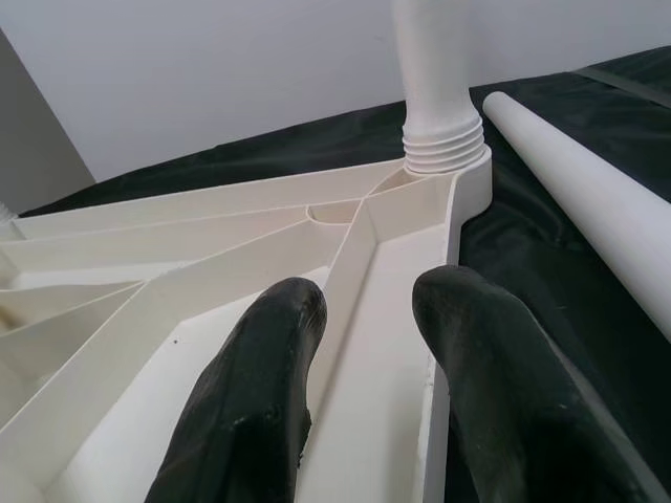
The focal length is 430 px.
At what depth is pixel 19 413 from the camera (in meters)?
0.186

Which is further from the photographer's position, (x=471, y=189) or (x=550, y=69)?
(x=550, y=69)

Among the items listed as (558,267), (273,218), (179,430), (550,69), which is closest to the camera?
(179,430)

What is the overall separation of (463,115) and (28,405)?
254 mm

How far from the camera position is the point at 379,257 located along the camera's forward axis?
0.248m

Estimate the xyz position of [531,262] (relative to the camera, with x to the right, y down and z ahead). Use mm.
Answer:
(97, 8, 208)

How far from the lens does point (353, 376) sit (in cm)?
16.4

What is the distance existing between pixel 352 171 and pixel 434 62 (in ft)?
0.271

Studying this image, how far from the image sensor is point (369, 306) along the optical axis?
0.721 feet

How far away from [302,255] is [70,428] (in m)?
0.143

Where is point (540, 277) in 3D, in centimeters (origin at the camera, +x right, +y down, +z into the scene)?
(9.6, 1.4, 19.8)

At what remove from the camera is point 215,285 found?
0.258m

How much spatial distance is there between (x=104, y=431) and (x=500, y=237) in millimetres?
225

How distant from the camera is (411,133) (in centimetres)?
24.0

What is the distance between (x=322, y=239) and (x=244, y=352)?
0.610 feet

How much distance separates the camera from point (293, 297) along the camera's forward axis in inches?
3.33

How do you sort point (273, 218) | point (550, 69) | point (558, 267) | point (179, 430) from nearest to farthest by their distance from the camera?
point (179, 430)
point (558, 267)
point (273, 218)
point (550, 69)

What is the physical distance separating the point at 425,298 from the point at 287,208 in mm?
197

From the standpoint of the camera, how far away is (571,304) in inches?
6.89

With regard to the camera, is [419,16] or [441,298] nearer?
[441,298]

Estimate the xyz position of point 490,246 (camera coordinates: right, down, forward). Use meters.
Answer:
(0.083, 0.000, 0.226)

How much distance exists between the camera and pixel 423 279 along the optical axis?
10.0 centimetres

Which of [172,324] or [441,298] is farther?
[172,324]
